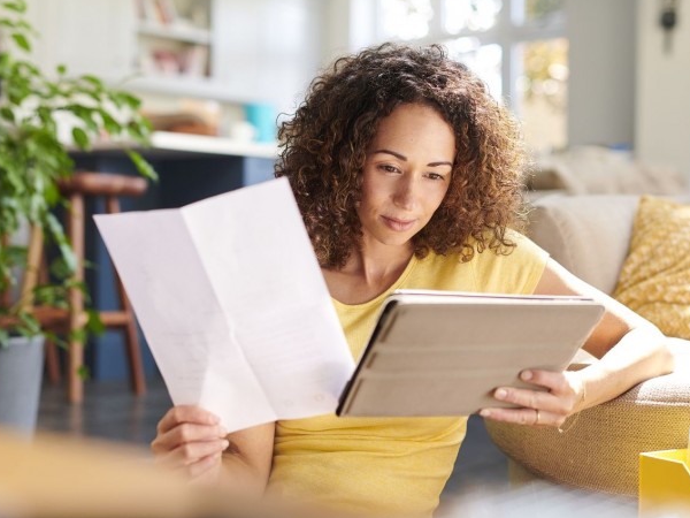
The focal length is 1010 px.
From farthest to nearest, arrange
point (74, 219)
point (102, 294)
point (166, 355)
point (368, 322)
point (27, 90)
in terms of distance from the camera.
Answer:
1. point (102, 294)
2. point (74, 219)
3. point (27, 90)
4. point (368, 322)
5. point (166, 355)

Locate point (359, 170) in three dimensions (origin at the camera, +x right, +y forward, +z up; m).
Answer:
(0.02, 1.36, 0.12)

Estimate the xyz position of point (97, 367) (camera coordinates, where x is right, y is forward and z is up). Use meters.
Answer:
(-1.13, 4.58, -0.49)

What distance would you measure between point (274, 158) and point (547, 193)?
1940 millimetres

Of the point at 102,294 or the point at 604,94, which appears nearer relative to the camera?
the point at 102,294

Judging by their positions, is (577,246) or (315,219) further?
(577,246)

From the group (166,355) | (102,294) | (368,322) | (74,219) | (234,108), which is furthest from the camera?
(234,108)

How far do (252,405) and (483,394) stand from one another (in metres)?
0.24

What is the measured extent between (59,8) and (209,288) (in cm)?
628

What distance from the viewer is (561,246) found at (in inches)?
82.3

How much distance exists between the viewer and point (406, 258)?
1.45 m

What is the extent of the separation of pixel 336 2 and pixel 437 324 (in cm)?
783

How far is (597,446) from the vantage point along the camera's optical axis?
143 cm

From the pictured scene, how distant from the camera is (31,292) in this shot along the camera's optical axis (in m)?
2.92

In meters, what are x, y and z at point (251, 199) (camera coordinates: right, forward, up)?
(-0.08, 0.83, 0.05)

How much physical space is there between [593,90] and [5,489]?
21.8ft

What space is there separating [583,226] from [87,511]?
78.3 inches

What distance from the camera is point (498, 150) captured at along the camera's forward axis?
4.67ft

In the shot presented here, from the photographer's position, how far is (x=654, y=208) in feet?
7.33

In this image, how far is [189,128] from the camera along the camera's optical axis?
16.7 ft

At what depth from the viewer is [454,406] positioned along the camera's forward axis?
104 cm

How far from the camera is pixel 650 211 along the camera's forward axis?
2.23 m

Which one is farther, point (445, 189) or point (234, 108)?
point (234, 108)
